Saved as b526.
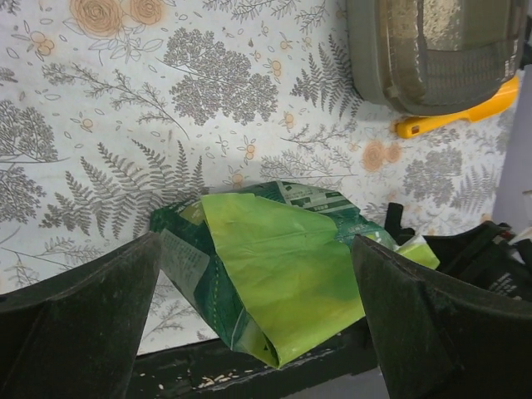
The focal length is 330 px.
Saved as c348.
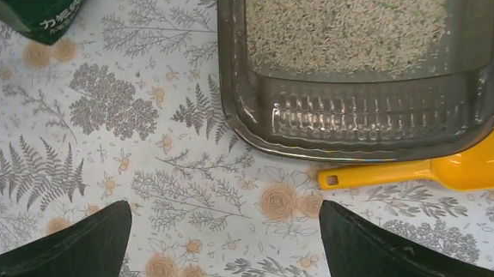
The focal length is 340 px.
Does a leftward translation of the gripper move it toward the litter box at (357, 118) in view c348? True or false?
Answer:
false
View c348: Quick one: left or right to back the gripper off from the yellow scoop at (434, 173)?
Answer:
left
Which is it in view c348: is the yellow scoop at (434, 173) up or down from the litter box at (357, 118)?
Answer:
down
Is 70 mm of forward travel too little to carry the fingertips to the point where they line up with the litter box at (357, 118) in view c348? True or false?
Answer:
true
